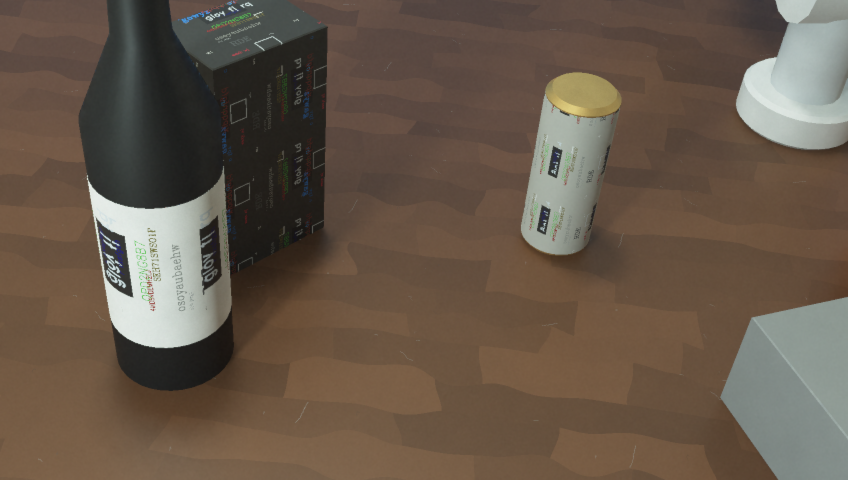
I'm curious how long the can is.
0.139 metres

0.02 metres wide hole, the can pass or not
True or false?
False

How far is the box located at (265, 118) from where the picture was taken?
0.699 metres

